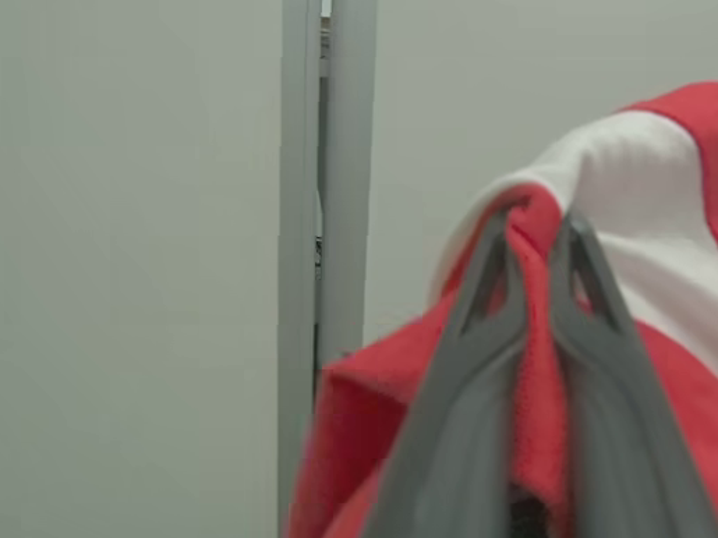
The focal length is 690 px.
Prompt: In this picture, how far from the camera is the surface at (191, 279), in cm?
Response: The depth is 58.9 cm.

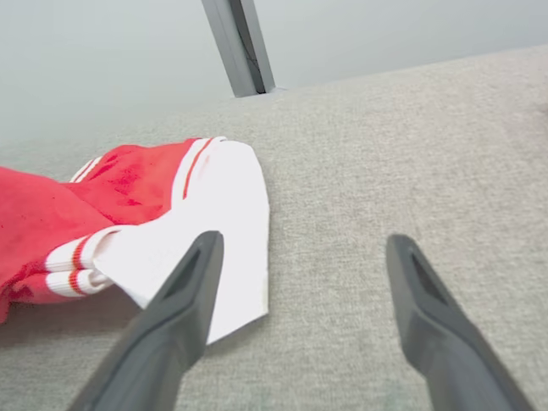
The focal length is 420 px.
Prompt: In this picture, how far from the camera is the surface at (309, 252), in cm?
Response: The depth is 19.1 cm.

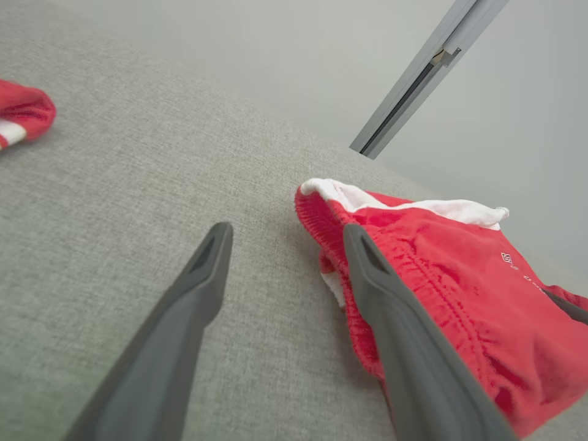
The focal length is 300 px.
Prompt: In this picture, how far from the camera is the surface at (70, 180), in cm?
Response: The depth is 13.2 cm.

